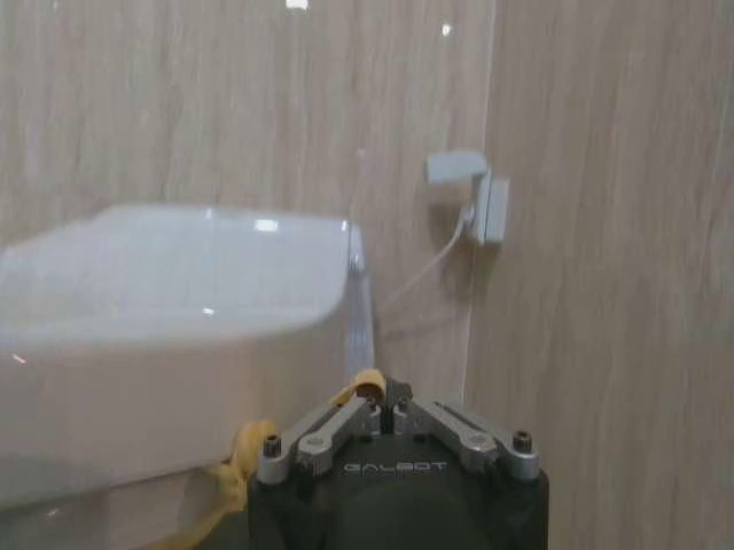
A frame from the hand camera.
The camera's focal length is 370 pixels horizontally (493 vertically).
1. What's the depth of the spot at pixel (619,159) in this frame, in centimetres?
about 44.5 cm
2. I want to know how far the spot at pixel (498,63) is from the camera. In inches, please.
about 32.1 in
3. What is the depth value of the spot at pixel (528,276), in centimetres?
about 67.2 cm
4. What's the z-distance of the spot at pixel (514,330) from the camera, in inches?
about 28.5 in
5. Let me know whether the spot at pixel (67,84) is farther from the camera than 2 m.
no
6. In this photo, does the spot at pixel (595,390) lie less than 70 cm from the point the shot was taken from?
yes
